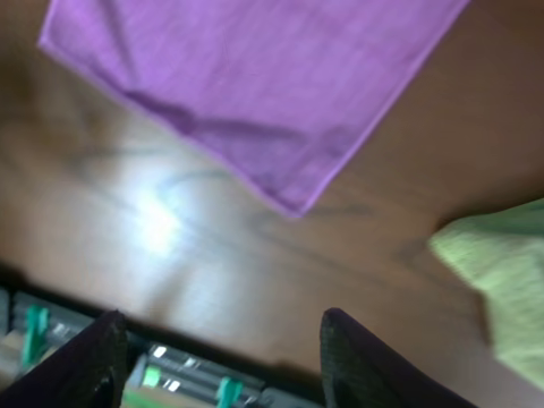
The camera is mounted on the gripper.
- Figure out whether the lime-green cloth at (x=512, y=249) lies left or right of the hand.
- right
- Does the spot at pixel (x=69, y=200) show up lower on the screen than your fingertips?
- no
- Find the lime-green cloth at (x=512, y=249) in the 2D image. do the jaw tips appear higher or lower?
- lower
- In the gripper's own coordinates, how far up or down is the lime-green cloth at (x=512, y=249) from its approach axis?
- down 0.065 metres
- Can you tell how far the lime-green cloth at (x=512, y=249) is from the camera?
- 0.255 metres
